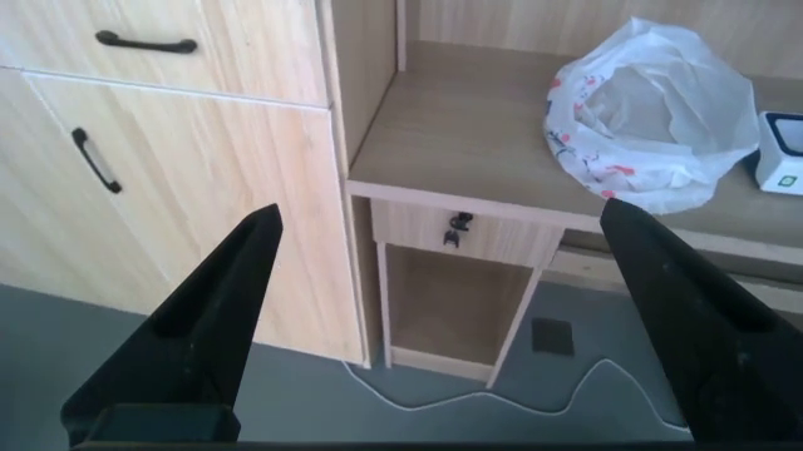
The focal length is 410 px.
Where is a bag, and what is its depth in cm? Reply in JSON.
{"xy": [653, 113], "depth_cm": 68.3}
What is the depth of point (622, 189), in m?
0.545
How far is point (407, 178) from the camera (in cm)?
59.4
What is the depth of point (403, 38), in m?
0.732
